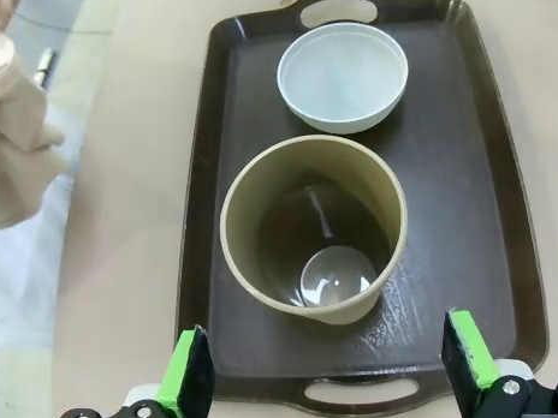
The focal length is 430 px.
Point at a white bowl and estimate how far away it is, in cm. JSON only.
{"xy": [343, 72], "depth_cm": 40.7}
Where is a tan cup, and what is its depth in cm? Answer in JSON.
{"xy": [334, 159], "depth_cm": 22.9}
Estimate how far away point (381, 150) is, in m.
0.386
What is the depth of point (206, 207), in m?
0.379
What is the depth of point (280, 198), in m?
0.255
